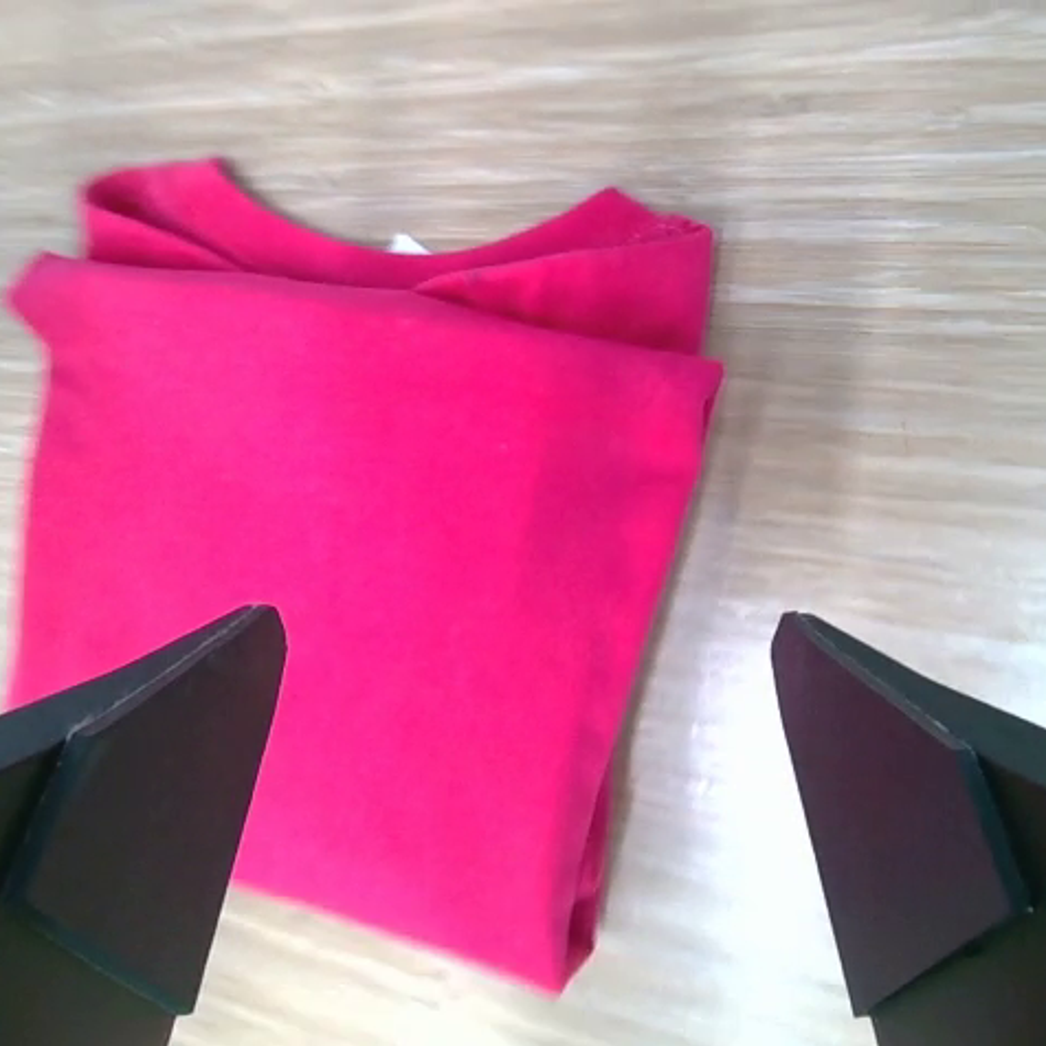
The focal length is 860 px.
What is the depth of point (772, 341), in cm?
24.1
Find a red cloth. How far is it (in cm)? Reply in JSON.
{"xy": [434, 455], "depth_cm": 25.7}
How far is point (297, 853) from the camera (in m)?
0.279
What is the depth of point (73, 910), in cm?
8.4
